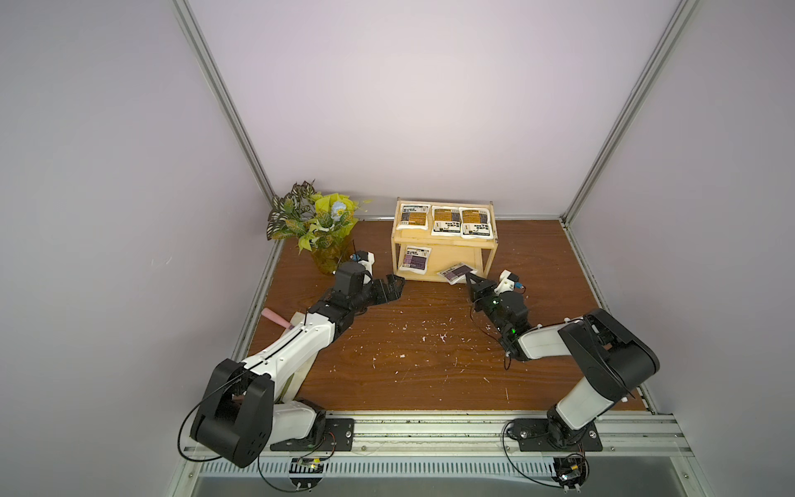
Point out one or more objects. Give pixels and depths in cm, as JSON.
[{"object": "artificial green leafy plant", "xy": [302, 213], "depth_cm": 102.5}]
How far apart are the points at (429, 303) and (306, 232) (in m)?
0.450
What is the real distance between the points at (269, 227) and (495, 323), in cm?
70.2
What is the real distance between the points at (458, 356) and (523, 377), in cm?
18.4
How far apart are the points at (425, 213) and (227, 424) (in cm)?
68.9
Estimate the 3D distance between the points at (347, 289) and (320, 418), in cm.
29.9
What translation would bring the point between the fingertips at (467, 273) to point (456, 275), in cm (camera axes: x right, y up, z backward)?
-2.9, -0.8, -2.0
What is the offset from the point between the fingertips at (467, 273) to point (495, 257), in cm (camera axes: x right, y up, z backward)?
8.3, 4.9, 0.3
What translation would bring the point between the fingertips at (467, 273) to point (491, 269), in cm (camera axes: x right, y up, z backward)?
8.6, 0.9, -4.3
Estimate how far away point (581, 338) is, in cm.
50.2
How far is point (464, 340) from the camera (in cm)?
91.0
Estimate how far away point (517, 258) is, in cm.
111.6
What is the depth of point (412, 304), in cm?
99.6
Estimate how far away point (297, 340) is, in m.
0.529
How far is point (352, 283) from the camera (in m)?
0.664
